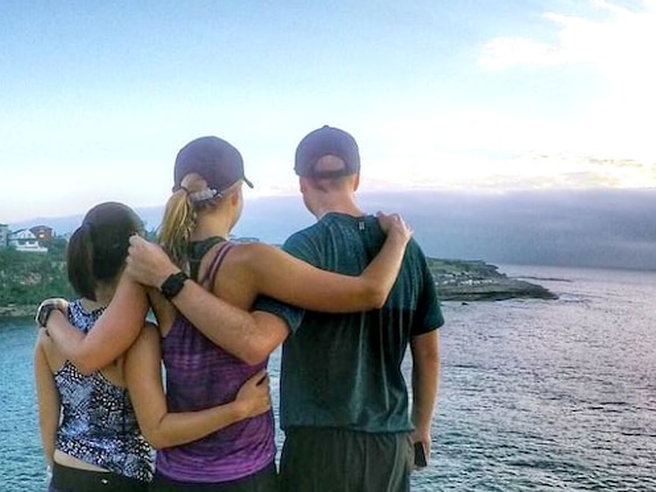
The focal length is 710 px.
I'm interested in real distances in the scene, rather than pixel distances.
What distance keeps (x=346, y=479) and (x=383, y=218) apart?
1.30 metres

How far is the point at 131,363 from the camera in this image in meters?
3.27

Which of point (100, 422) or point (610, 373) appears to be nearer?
point (100, 422)

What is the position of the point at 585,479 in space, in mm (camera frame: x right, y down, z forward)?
(10577, 9606, 27609)

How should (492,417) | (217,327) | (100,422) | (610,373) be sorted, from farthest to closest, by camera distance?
(610,373) > (492,417) > (100,422) > (217,327)

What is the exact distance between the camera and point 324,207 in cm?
355

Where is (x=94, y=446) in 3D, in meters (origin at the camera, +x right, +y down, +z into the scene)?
(-1.13, 0.98, 3.48)

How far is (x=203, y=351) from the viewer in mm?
3155

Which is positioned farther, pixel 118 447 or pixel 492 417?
pixel 492 417

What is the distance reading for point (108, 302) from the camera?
3470 millimetres

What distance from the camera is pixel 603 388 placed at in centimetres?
4952

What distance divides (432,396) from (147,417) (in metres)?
1.56

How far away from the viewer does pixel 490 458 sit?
3026 centimetres

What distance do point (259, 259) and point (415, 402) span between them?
1.39 meters

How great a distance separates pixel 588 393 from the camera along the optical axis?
47174 millimetres

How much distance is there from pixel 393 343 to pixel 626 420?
41.2 meters

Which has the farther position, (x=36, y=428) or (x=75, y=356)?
(x=36, y=428)

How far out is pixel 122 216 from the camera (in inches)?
136

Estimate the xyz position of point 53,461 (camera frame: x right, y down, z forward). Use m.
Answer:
(-1.36, 1.07, 3.57)

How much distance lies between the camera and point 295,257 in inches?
125

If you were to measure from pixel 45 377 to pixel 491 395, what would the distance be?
4442 centimetres

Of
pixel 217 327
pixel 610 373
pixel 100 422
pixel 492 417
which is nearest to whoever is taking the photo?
pixel 217 327

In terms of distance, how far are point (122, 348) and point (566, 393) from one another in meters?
47.9
